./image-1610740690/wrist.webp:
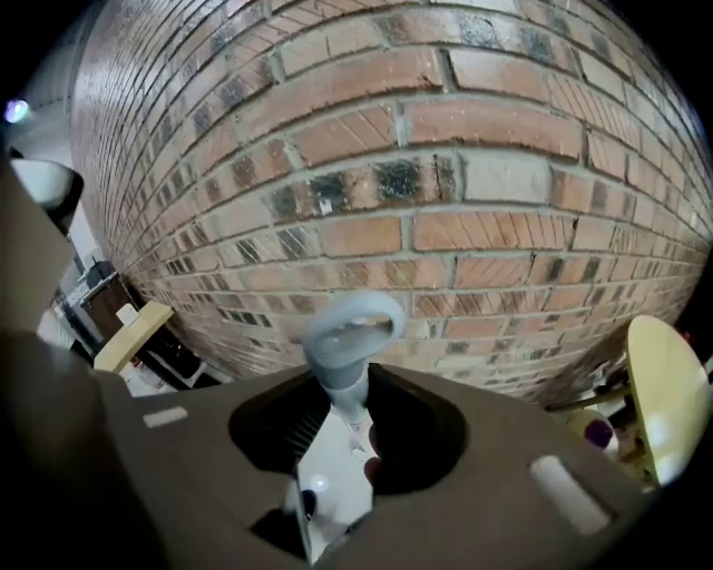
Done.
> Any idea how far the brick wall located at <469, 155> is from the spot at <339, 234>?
17.5cm.
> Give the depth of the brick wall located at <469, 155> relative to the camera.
12.8cm.
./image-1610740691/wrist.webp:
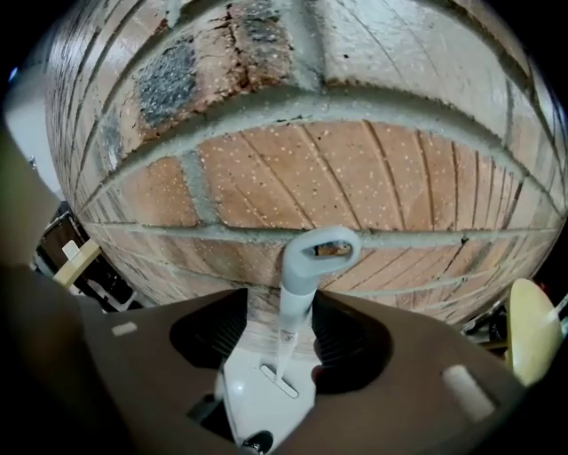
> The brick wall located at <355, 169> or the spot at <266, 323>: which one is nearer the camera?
The brick wall located at <355, 169>.
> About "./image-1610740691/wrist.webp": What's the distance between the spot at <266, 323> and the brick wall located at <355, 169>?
18.6cm.
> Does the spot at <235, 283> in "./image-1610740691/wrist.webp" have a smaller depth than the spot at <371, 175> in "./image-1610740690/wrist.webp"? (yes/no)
Yes.
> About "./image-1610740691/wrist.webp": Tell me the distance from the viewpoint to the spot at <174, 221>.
7.7cm.
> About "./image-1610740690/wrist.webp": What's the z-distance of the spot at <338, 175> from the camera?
17.0cm.
